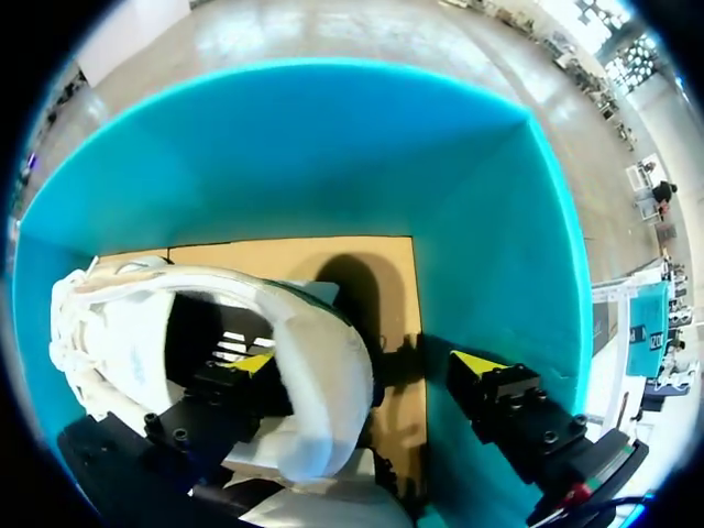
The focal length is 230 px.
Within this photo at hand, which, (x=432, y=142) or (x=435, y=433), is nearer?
(x=432, y=142)

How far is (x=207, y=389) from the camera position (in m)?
0.057

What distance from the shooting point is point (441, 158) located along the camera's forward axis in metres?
0.086

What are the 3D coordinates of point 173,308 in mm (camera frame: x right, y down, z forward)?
(-85, 17, 74)

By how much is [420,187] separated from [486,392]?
0.318 ft

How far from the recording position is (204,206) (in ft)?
0.318

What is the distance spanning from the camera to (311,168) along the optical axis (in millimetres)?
87

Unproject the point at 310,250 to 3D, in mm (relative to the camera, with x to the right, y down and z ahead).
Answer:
(-42, -15, 167)

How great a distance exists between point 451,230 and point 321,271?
94mm

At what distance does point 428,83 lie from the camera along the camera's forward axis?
0.049 meters

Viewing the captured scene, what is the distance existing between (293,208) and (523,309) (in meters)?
0.121

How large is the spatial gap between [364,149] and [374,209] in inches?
2.12

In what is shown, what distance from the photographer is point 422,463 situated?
15.5cm

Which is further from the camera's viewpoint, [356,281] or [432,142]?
[356,281]

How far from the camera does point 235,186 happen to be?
88 mm

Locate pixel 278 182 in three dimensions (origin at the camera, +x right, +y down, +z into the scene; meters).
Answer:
(-0.040, -0.039, 0.093)

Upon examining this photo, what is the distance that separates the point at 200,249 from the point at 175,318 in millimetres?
95

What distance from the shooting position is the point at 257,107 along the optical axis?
0.050 metres

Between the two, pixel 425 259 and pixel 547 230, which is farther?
pixel 425 259

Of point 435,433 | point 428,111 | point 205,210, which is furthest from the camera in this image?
point 435,433

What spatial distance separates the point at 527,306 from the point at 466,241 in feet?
0.156

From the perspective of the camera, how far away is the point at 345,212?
0.436ft

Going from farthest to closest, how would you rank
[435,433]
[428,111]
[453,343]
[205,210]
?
[435,433] → [453,343] → [205,210] → [428,111]
